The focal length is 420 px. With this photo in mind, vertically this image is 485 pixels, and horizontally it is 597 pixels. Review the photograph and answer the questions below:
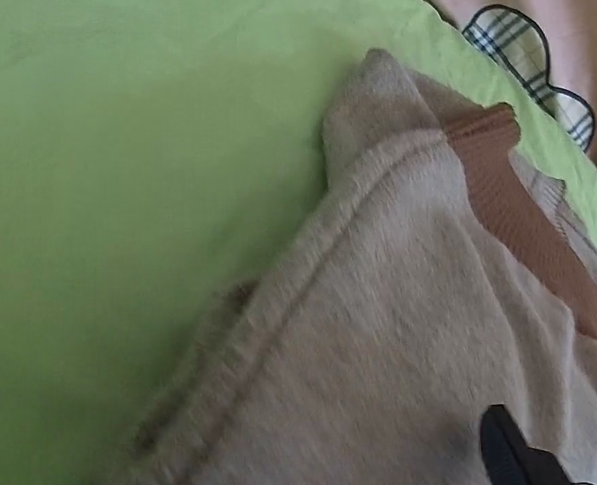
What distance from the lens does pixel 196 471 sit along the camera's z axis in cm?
8.4

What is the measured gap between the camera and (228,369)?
0.338ft

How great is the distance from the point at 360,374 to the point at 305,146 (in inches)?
4.26

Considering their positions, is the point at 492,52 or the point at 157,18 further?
the point at 492,52

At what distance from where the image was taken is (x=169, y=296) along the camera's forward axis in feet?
0.393

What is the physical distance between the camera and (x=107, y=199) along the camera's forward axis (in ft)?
0.410

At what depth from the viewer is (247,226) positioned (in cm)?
14.8

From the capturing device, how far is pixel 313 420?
0.105m

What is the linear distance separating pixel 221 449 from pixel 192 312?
0.043 metres

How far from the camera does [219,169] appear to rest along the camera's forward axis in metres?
0.155

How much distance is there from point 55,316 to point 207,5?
0.606 feet

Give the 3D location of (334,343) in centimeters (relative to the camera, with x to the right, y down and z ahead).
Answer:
(1.0, 2.9, 11.8)

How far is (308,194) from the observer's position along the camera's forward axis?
0.173 m

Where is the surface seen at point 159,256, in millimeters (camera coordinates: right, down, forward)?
(-43, 3, 125)

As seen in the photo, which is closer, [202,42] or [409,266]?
[409,266]

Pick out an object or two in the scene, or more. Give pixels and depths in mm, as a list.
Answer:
- sweater (353, 389): 114 mm

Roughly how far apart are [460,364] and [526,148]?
0.296 m

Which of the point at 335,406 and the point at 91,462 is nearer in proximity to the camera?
the point at 91,462
